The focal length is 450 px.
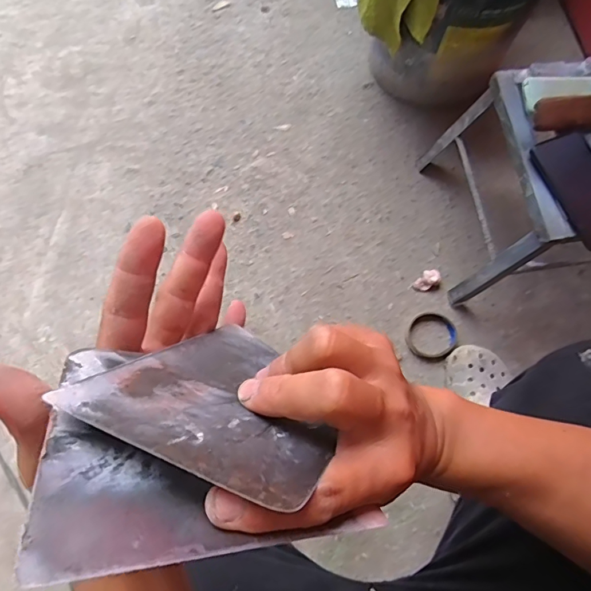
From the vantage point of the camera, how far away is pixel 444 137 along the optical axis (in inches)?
32.16

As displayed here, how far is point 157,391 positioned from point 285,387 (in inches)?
2.11

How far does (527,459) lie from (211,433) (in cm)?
19.1

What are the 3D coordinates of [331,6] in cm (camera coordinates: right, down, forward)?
(7.9, -63.7, 99.1)

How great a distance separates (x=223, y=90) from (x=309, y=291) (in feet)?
1.537

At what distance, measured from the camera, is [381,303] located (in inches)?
32.32

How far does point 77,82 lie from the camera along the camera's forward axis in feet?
3.133

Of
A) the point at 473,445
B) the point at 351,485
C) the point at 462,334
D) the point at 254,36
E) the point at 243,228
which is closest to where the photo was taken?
the point at 351,485

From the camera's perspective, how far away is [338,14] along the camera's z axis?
0.988 meters

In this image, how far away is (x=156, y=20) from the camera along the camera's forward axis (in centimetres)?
99.0

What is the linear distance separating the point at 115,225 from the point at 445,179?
2.141 ft

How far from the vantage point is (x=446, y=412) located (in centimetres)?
26.7

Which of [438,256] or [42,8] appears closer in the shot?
[438,256]

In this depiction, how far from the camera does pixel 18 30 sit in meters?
0.997

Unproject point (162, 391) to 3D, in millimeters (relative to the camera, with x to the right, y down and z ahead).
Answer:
(-56, 41, 189)

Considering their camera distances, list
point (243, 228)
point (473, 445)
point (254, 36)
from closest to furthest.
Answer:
point (473, 445) → point (243, 228) → point (254, 36)

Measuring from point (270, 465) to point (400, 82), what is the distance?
899 mm

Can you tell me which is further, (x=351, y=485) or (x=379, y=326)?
(x=379, y=326)

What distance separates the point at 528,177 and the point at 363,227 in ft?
1.009

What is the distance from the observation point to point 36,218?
876 mm

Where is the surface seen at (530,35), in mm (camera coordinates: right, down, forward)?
(522, -579, 1000)

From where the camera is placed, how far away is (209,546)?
0.498 feet

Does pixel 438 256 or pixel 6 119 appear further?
pixel 6 119
